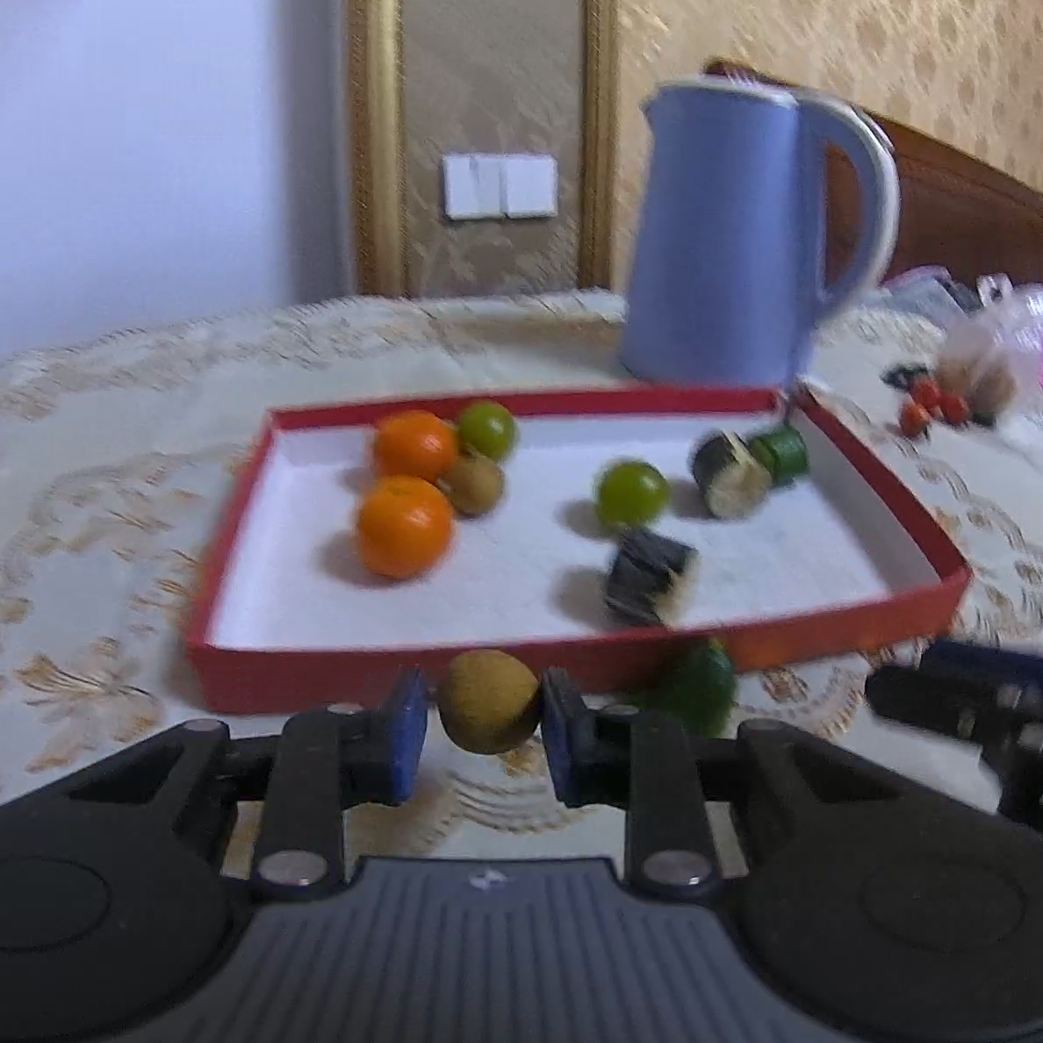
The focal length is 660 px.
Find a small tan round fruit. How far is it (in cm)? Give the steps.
Pixel: (490, 699)
Edge pixels: (487, 650), (487, 755)
Size in pixels = 755 - 650 = 105 px
Actual size ≈ 2.3 cm
Depth = focal length * actual size / size in pixels = 660 * 2.3 / 105 = 14.5 cm
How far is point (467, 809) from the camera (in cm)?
18.9
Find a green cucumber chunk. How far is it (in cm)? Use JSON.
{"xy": [785, 451], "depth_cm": 32.4}
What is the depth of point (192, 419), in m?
0.414
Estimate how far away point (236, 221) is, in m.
0.817
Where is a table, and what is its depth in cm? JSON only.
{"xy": [65, 537], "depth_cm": 30.0}
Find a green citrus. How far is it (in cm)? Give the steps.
Pixel: (488, 427)
Edge pixels: (458, 417), (517, 442)
Size in pixels = sqrt((517 - 458)^2 + (442 - 417)^2) = 64 px
Actual size ≈ 3.3 cm
Depth = focal length * actual size / size in pixels = 660 * 3.3 / 64 = 34.0 cm
